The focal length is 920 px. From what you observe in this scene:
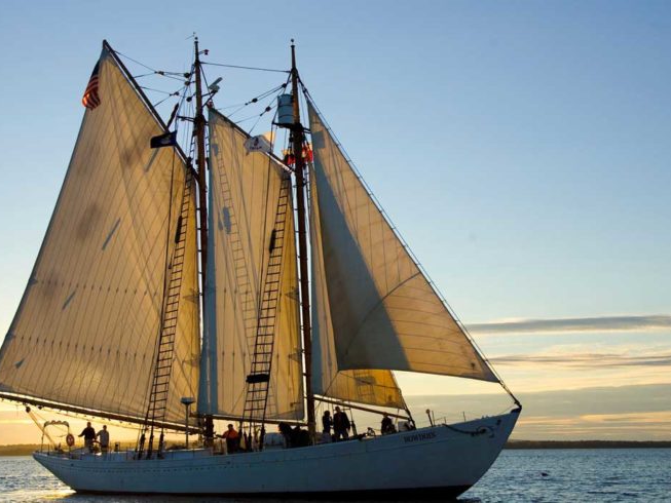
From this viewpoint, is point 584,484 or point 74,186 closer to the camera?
point 74,186

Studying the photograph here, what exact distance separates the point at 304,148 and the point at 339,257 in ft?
24.3

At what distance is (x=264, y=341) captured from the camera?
141 ft

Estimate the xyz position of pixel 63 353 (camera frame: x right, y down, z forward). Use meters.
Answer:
(-13.88, 5.21, 47.02)

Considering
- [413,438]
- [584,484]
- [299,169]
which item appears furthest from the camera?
[584,484]

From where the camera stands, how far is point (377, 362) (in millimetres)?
36755

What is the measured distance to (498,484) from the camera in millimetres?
64219

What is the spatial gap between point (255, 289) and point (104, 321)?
28.5ft

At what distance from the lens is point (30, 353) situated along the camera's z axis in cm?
4705

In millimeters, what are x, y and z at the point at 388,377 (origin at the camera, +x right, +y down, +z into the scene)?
(2321, 5469, 40132)

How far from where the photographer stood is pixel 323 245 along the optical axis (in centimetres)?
3915

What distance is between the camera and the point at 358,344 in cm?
3716

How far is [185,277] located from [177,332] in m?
2.86

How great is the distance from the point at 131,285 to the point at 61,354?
194 inches

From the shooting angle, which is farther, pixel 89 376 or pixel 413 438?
pixel 89 376

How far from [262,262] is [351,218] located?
7.28 metres

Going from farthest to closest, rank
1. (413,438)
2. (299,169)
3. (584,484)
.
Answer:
(584,484), (299,169), (413,438)

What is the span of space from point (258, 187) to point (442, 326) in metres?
13.3

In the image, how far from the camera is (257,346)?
140 ft

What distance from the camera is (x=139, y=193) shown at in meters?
48.1

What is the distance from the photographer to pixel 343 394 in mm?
39001

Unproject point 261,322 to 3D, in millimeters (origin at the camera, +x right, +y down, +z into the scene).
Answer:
(-3477, 3357, 43397)
